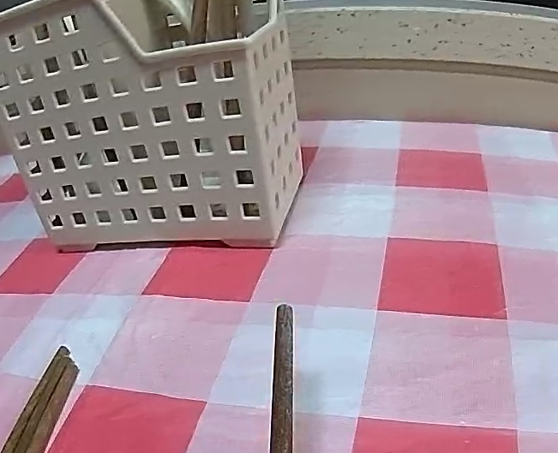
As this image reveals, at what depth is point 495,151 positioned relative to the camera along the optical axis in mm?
343

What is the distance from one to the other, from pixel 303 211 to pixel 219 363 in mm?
120

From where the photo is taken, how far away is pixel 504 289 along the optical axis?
8.62 inches

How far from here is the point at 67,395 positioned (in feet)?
0.645

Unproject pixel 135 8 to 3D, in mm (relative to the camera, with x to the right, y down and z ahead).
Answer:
(-72, -117, 253)

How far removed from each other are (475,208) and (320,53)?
16.5cm

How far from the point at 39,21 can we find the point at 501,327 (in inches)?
9.61

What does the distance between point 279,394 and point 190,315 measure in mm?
93

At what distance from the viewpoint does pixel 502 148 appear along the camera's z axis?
346 mm

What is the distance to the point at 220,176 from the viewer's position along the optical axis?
25.1 cm

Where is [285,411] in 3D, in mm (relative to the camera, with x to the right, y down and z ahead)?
(2, 51, 141)

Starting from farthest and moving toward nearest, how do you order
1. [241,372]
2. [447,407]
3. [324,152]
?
[324,152], [241,372], [447,407]

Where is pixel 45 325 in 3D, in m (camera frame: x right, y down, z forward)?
(-0.116, 0.045, 0.241)

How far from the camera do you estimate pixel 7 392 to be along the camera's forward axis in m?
0.204

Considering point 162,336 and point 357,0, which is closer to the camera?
point 162,336

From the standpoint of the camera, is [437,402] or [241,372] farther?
[241,372]

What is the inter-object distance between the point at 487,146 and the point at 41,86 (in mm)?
283

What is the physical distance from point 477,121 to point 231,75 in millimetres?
233

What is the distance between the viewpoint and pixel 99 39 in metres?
0.220

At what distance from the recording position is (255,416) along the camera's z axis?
177 millimetres

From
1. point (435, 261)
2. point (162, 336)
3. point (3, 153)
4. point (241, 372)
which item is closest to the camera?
point (241, 372)

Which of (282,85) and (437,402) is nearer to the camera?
(437,402)

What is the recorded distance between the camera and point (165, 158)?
0.822 feet
